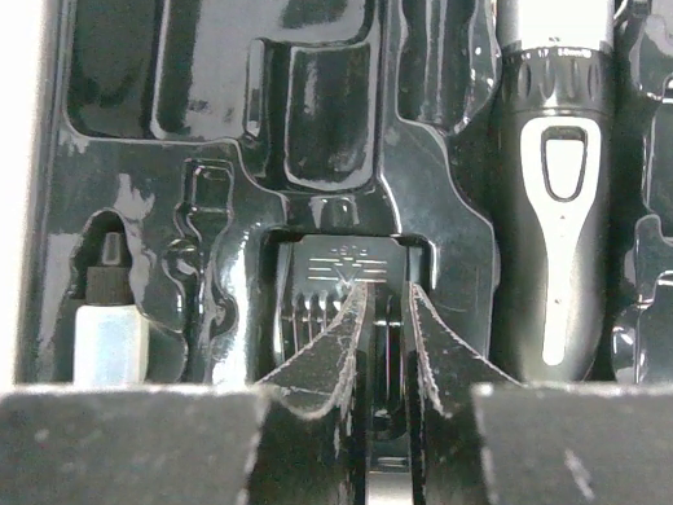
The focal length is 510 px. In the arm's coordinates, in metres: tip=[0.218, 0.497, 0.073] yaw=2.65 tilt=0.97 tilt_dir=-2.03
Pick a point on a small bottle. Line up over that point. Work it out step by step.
Small bottle: pixel (111, 330)
Where the gripper would land: (391, 295)
Offset right in the image ≈ -0.086 m
Offset up in the image ≈ -0.011 m
Image right, in the arm's axes = (cos(yaw), sin(yaw)) = (cos(2.65), sin(2.65)) = (-0.882, 0.472)
Image up, in the arm's axes = (-sin(yaw), cos(yaw)) = (-0.472, -0.882)
Move = offset right × image right + offset up × image up = -0.086 × (-0.882, 0.472) + (-0.011) × (-0.472, -0.882) = (0.081, -0.031) m
Goal = tip + move = (0.218, 0.497) + (0.081, -0.031) = (0.299, 0.466) m
Length of the move = √(0.081² + (-0.031)²) = 0.087 m
Lined up before the move (within 0.02 m)? 0.087 ≥ 0.02, so no
